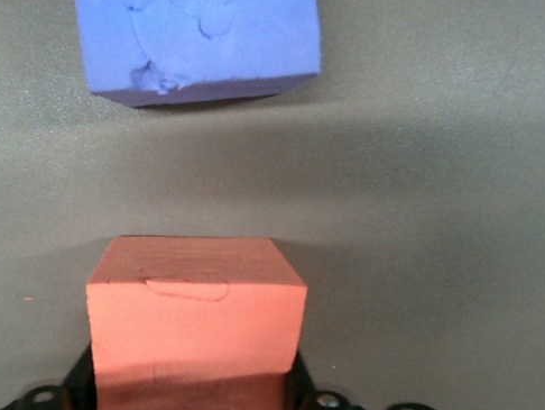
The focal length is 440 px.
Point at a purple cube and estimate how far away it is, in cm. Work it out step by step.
Pixel: (196, 14)
Opposite edges: (77, 22), (316, 9)
Apparent size = √((316 − 77)² + (22 − 9)²) = 239 px
Actual size ≈ 6.2 cm
Distance from the camera = focal length × actual size / apparent size = 440 × 6.2 / 239 = 11.4 cm
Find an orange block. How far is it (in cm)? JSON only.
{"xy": [194, 306], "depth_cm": 12.6}
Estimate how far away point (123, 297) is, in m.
0.124
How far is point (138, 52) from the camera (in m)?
0.113
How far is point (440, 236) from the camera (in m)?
0.181
